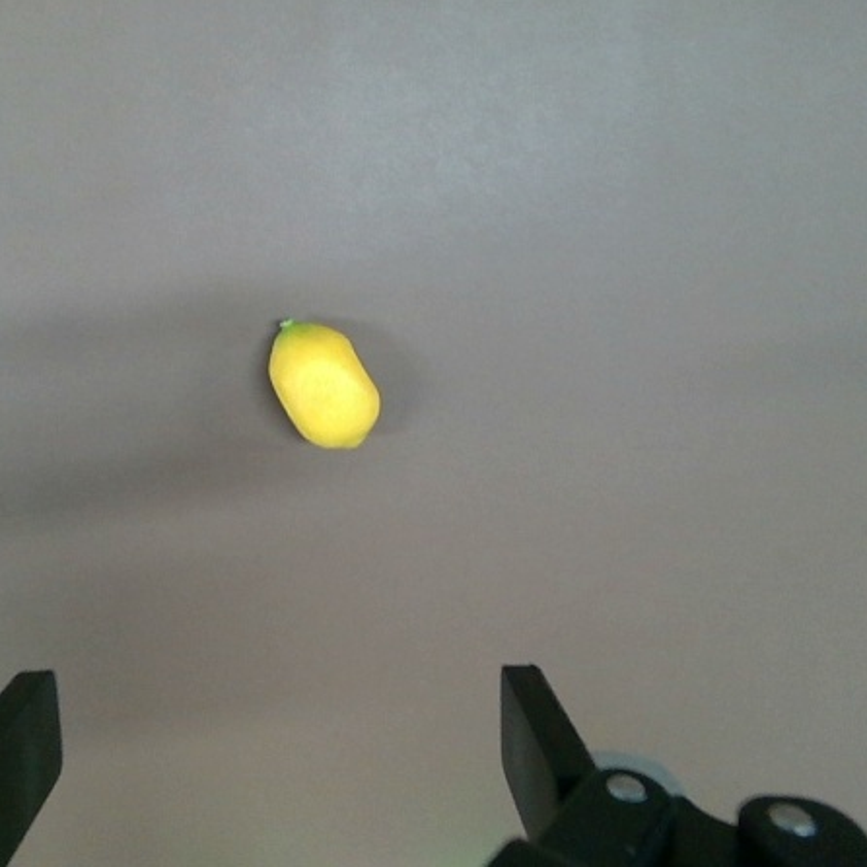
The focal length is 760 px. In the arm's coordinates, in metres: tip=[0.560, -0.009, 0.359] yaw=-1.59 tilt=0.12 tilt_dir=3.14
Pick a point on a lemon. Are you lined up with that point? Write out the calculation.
Lemon: at (323, 389)
Going straight down, the gripper lands at: (307, 383)
Gap right in the image ~ 0.010 m
Gap up in the image ~ -0.004 m
Image right, in the arm's axes = (cos(yaw), sin(yaw)) = (cos(-1.59), sin(-1.59)) = (-0.019, -1.000)
Image up, in the arm's axes = (-sin(yaw), cos(yaw)) = (1.000, -0.019)
Move = gap right * image right + gap up * image up = 0.010 * (-0.019, -1.000) + (-0.004) * (1.000, -0.019) = (-0.004, -0.010) m
New position = tip + move = (0.560, -0.009) + (-0.004, -0.010) = (0.556, -0.019) m
Length of the move = sqrt((-0.004)**2 + (-0.010)**2) = 0.011 m
Lined up (within 0.02 m)? 0.011 < 0.02, so yes
